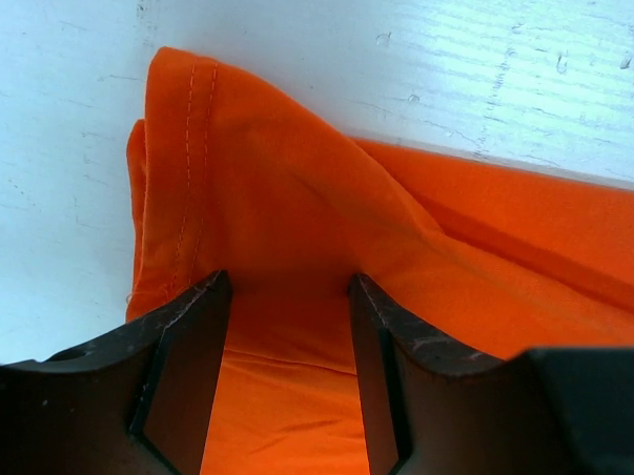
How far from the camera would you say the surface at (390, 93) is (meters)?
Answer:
0.127m.
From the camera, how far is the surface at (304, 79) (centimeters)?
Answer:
12.8cm.
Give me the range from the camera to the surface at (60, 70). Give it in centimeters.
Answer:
13.3cm.
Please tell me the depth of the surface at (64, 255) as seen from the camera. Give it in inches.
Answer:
6.4in.
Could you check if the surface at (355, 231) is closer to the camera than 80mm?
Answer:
No.
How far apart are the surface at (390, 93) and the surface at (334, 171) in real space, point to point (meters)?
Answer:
0.030m.
